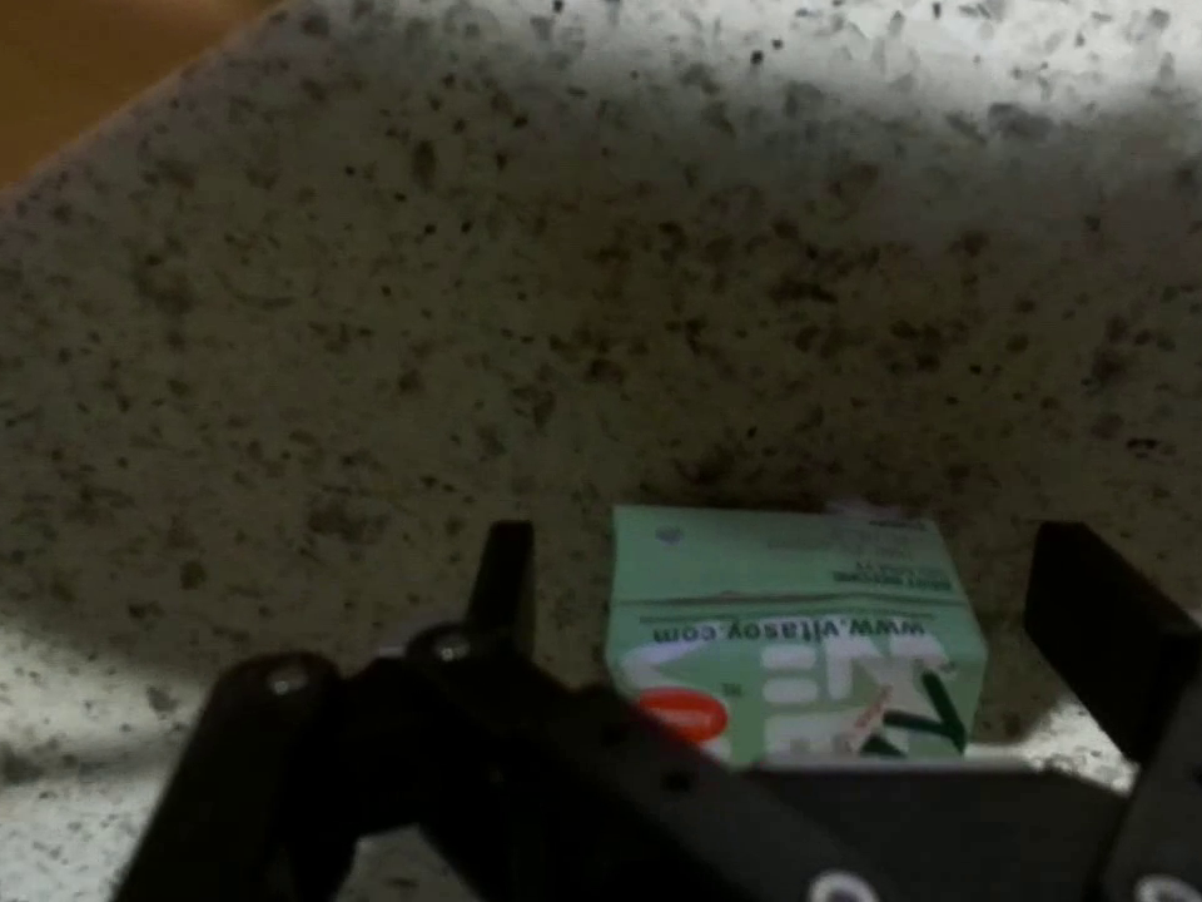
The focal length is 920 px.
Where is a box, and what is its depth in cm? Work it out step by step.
Position in the image: (791, 640)
Endpoints: (609, 632), (984, 648)
Size in the image = sqrt((984 - 609)**2 + (648 - 632)**2) = 375 px
True size ~ 5.8 cm
Distance from the camera = focal length * true size / size in the image = 920 * 5.8 / 375 = 14.2 cm
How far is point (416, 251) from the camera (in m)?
0.17
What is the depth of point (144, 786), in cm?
23.3
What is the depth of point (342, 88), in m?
0.16
